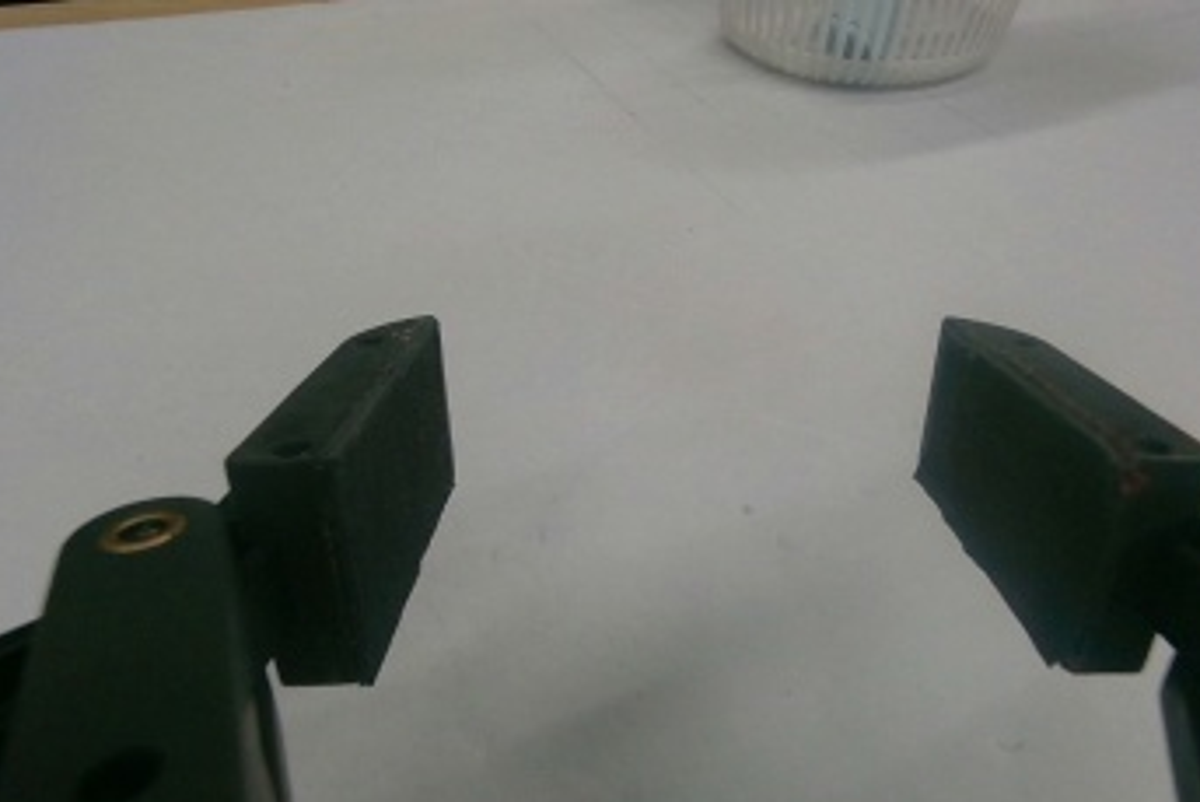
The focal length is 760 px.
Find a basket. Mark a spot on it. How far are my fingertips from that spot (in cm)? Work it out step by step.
Where the fingertips would meet: pixel (684, 387), depth ≈ 10.8 cm
Basket: pixel (844, 43), depth ≈ 29.0 cm
Forward = object depth - fingertip depth = 29.0 - 10.8 = 18.2 cm
Right of the fingertips ≈ 7.0 cm
Down from the fingertips ≈ -14.0 cm
Total distance = √(forward² + right² + down²) = √(18.2² + 7.0² + (-14.0)²) = 24.0 cm
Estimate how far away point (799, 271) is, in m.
0.217
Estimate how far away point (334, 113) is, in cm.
26.5
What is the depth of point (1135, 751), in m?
0.128
